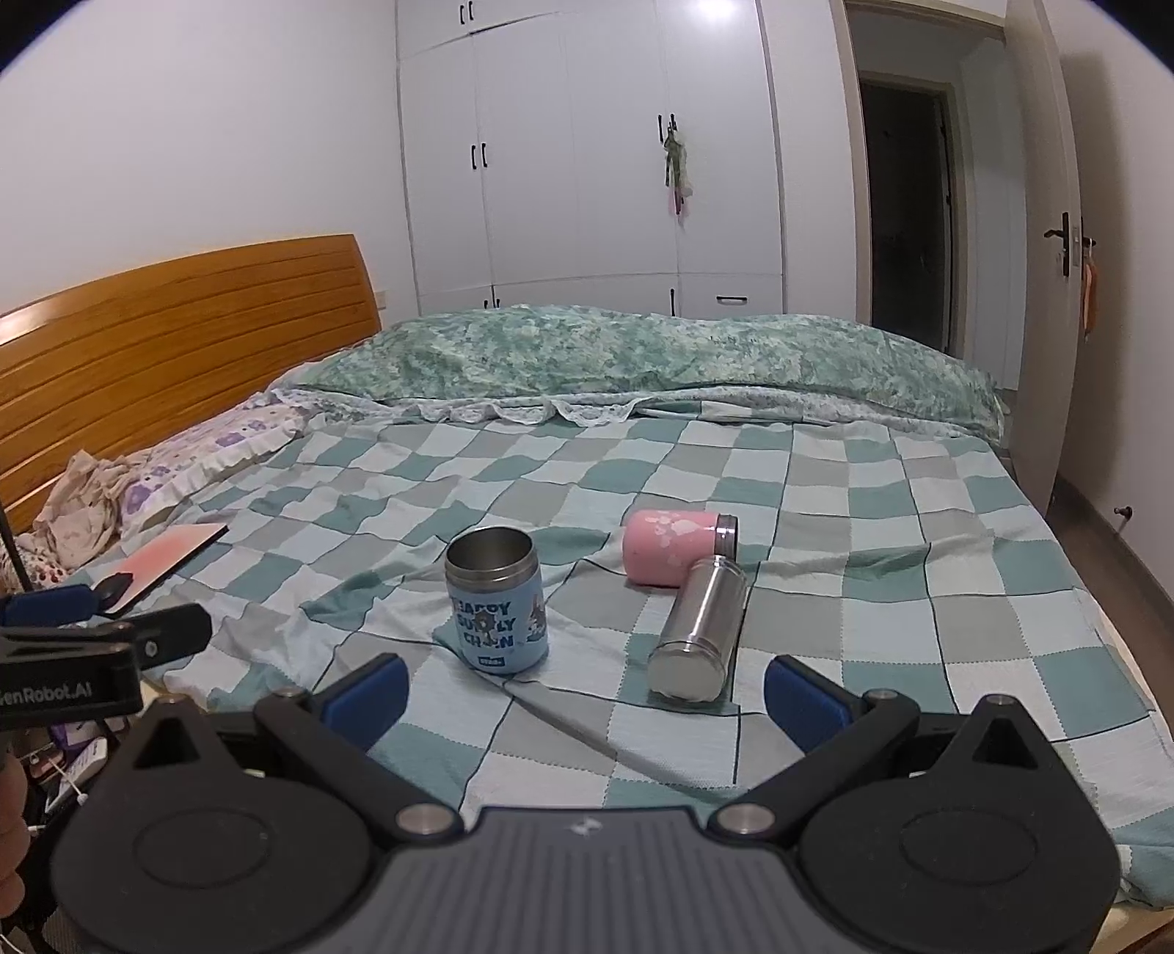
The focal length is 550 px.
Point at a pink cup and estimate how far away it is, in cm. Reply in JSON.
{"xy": [662, 541], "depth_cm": 53.7}
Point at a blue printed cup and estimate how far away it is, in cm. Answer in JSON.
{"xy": [486, 594], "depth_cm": 42.3}
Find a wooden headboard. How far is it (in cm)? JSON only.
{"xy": [161, 365], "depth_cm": 114.2}
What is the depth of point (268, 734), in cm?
7.4
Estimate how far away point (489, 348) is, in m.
1.294
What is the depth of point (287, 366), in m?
1.609
